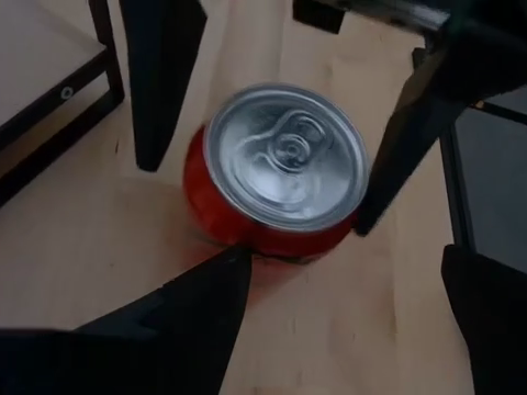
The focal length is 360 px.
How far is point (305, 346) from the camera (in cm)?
21.1
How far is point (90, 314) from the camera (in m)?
0.182
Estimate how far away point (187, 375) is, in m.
0.066
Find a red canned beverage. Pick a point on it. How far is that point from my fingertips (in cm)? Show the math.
Where the fingertips would meet: at (350, 263), depth ~ 11.0 cm
Red canned beverage: at (277, 169), depth ~ 11.5 cm
Forward = object depth - fingertip depth = 11.5 - 11.0 = 0.5 cm
Right of the fingertips ~ -2.3 cm
Down from the fingertips ~ -2.9 cm
Total distance = sqrt(forward**2 + right**2 + down**2) = sqrt(0.5**2 + (-2.3)**2 + (-2.9)**2) = 3.7 cm
